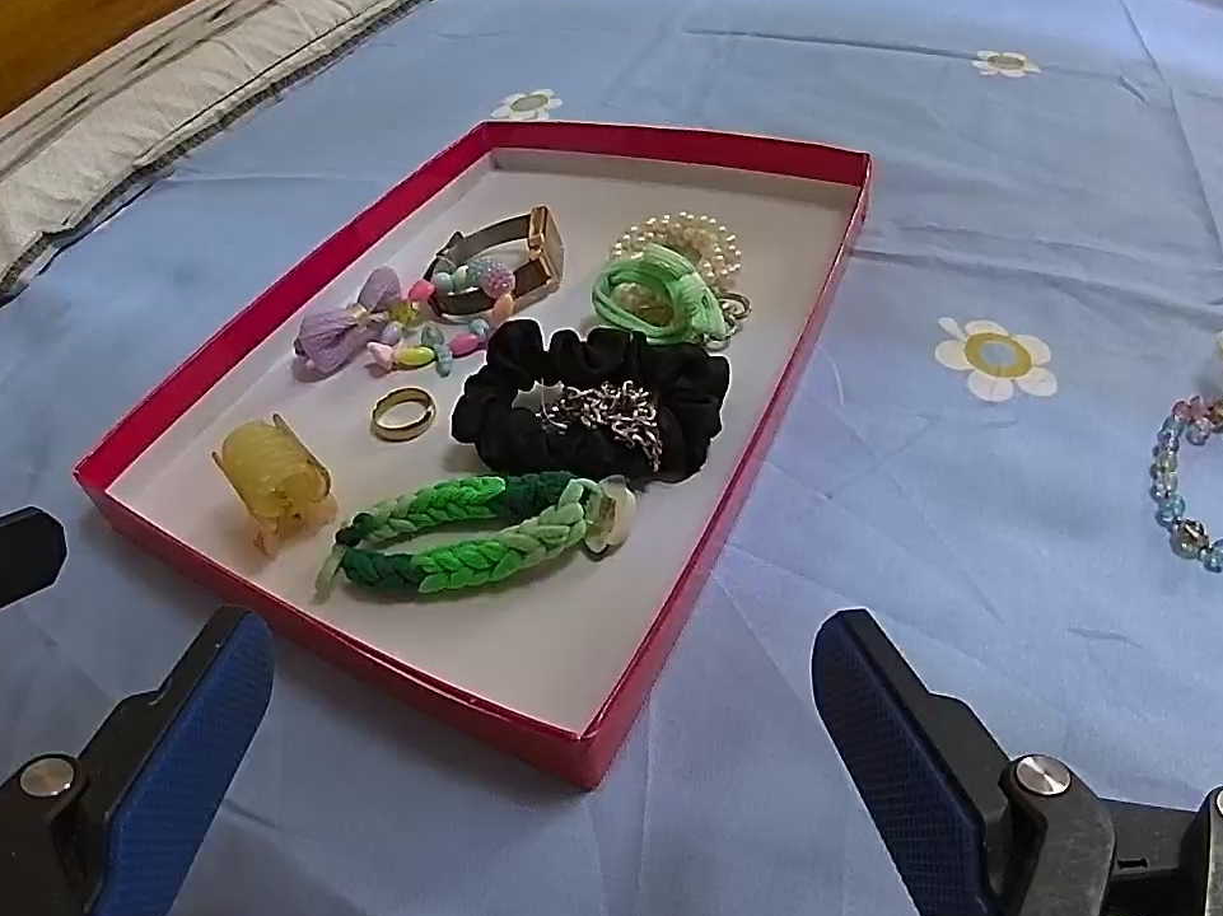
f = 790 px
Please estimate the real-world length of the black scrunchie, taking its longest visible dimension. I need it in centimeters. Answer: 8.4 cm
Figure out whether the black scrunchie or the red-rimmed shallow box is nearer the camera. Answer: The red-rimmed shallow box
